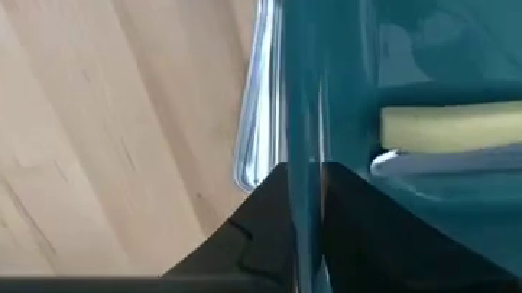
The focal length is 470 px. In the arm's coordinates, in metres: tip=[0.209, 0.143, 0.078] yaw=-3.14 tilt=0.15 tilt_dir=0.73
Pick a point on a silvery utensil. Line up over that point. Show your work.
Silvery utensil: at (252, 68)
Spot straight below the gripper: (321, 65)
Gap right in the picture ≈ -0.028 m
Gap up in the picture ≈ -0.008 m
Picture right, in the arm's axes = (cos(yaw), sin(yaw)) = (cos(-3.14), sin(-3.14)) = (-1.000, -0.002)
Picture up, in the arm's axes = (-sin(yaw), cos(yaw)) = (0.002, -1.000)
Move = gap right × picture right + gap up × picture up = -0.028 × (-1.000, -0.002) + (-0.008) × (0.002, -1.000) = (0.028, 0.008) m
Target = tip + move = (0.209, 0.143) + (0.028, 0.008) = (0.237, 0.151) m
Distance to move = √(0.028² + 0.008²) = 0.029 m
Already lined up (within 0.02 m)? 0.029 ≥ 0.02, so no
